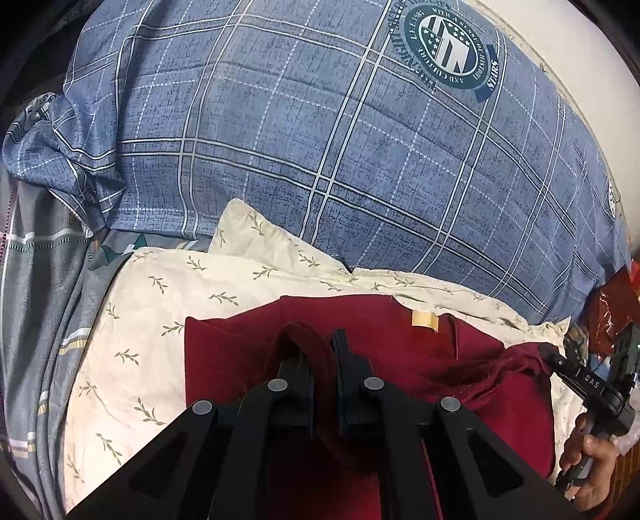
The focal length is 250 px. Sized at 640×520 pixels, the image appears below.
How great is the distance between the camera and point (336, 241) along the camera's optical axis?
264mm

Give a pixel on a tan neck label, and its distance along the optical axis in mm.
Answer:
[424,320], 246 mm

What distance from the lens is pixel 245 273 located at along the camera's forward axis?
222 mm

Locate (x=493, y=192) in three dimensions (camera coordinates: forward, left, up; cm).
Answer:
(24.5, -21.5, 10.0)

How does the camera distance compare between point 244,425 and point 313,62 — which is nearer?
point 244,425

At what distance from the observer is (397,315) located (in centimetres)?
23.8

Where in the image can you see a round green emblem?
[443,44]

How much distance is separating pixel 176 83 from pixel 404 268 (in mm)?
340

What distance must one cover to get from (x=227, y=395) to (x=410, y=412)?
109 mm

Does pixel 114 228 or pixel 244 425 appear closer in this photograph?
pixel 244 425

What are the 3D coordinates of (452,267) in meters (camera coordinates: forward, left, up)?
(0.288, -0.167, 0.006)

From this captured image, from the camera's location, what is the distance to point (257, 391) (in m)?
0.07

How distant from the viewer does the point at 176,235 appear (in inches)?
9.60

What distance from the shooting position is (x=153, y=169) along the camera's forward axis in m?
0.20

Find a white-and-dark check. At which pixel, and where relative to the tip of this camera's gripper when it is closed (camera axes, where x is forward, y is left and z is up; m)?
(320,139), offset (0.082, 0.002, 0.161)

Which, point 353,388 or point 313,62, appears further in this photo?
point 313,62

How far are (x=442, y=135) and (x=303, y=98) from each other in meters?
0.15

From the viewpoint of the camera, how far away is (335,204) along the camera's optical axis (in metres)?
0.24

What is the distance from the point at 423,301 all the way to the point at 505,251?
0.504ft

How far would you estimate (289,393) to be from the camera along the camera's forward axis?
0.239ft
